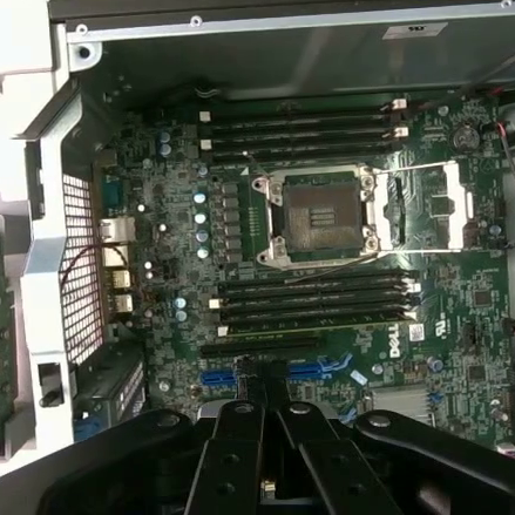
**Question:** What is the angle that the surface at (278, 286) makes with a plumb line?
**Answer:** 88°

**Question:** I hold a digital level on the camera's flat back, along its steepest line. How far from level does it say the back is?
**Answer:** 4°

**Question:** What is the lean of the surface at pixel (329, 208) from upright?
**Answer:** 89°

